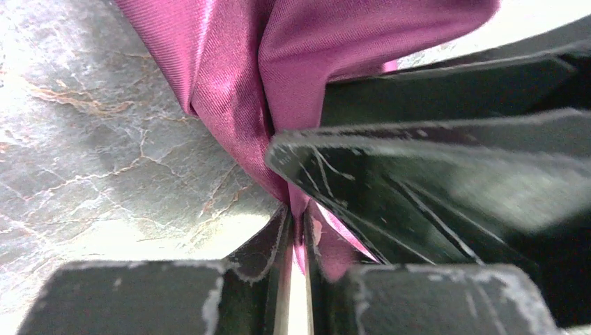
**Camera distance of the surface at <502, 138> (m)? Round it. Reply in plain English.**
The depth is 0.06 metres.

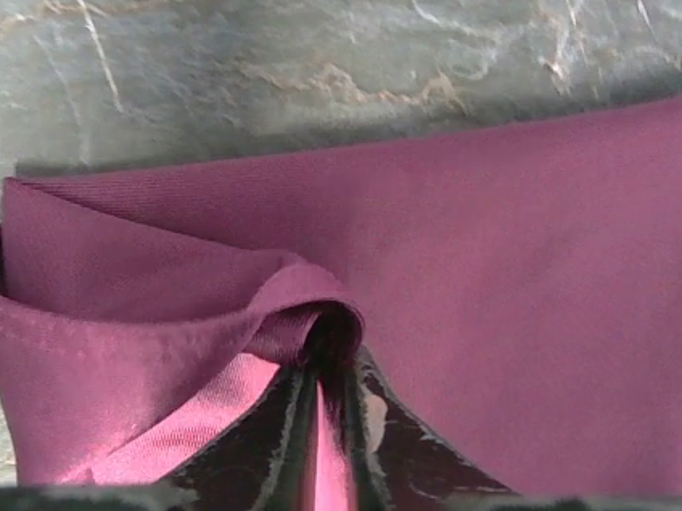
**Camera distance of the surface at <396, 484> (m)? Round it. Reply in plain English.**
The depth is 0.08 metres.

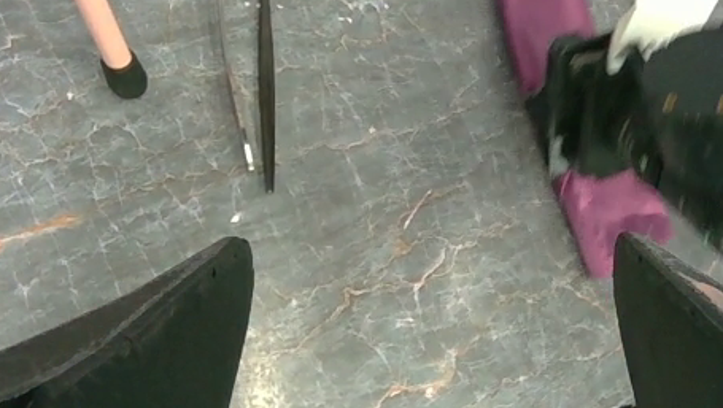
**Camera distance of the surface at <266, 234> (m)? Round it. Reply in plain English.**
The depth is 0.41 metres.

